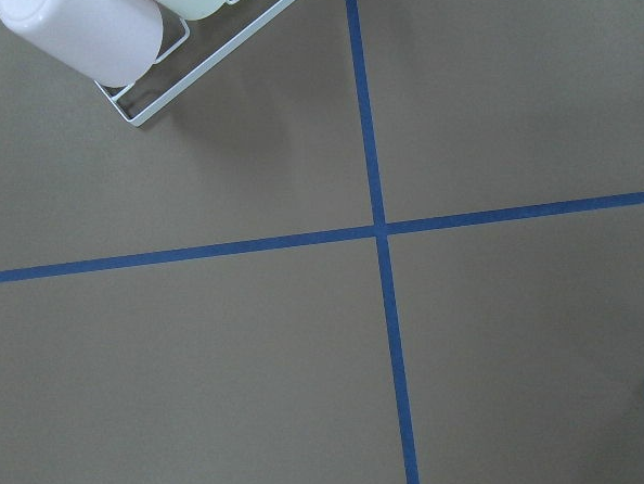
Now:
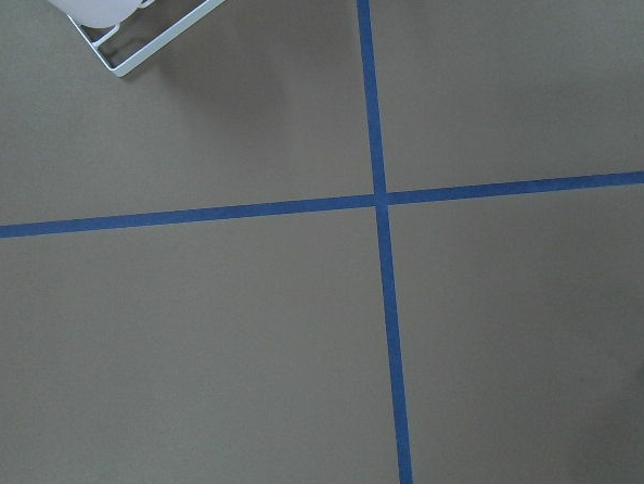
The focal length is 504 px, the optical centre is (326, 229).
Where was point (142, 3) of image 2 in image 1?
[156, 60]
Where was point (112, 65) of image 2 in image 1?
[129, 116]
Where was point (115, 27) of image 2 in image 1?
[132, 83]
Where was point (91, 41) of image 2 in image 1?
[110, 96]
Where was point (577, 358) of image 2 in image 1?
[576, 376]
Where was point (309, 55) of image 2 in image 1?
[309, 99]
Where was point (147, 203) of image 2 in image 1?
[164, 241]
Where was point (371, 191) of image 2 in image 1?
[371, 222]
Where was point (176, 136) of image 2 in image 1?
[189, 178]
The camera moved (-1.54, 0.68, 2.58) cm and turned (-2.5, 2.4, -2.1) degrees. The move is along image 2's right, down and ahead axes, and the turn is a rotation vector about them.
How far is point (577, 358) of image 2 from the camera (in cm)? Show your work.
In image 1: (576, 376)
Lens distortion: small
Corrected for the turn = (576, 376) rotated by (2.5, -2.4, 2.1) degrees = (543, 358)
Shift in x = 543 - 577 = -34 px
Pixels from centre = 543 - 326 = 217 px
Depth = (focal length × move right - pixels from centre × move ahead) / shift = (504 × (-1.54) - 217 × 2.58) / (-34) = (-776.16 - 559.86) / (-34) = -1336.02 / (-34) = 39.3 cm
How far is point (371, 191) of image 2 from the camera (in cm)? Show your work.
In image 1: (371, 222)
Lens distortion: small
Corrected for the turn = (371, 222) rotated by (2.5, -2.4, 2.1) degrees = (350, 201)
Shift in x = 350 - 371 = -21 px
Pixels from centre = 350 - 326 = 24 px
Depth = (focal length × move right - pixels from centre × move ahead) / shift = (504 × (-1.54) - 24 × 2.58) / (-21) = (-776.16 - 61.92) / (-21) = -838.08 / (-21) = 39.9 cm
